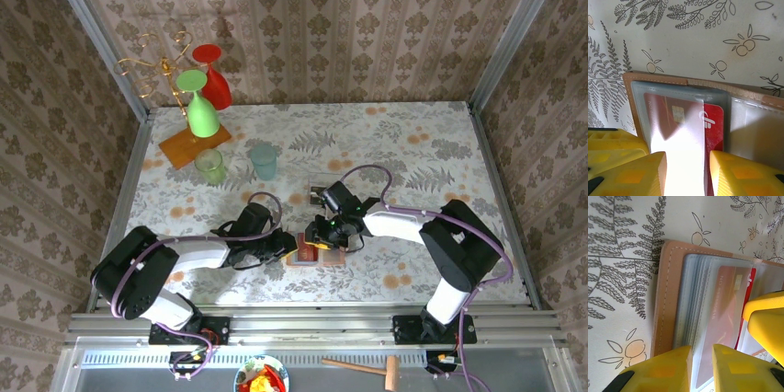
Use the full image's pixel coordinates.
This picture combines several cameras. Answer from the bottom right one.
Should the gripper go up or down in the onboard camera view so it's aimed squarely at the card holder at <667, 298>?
Up

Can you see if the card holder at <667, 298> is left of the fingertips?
Yes

